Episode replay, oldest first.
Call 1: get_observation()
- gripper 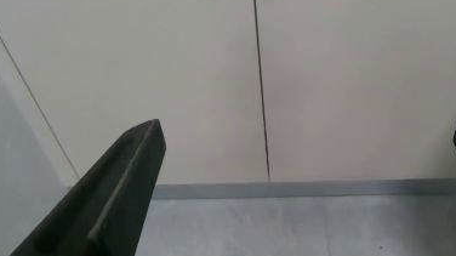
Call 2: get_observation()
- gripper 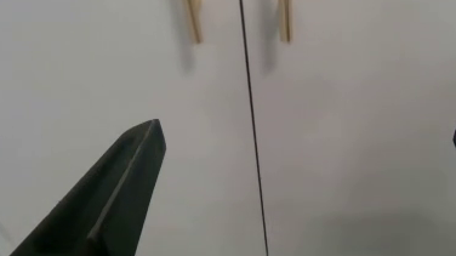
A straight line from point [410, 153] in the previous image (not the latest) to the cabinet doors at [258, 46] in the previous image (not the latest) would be 39.3 centimeters long.
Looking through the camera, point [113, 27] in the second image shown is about 36.2 centimeters away.
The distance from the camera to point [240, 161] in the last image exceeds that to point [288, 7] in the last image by 14.7 centimeters.
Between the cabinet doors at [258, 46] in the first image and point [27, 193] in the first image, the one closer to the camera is the cabinet doors at [258, 46] in the first image.
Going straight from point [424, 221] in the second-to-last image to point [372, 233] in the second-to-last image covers 12.6 centimeters.
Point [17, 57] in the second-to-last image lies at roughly 68.2 centimeters from the camera.
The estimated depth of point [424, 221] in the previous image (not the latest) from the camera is 85.3 centimeters.
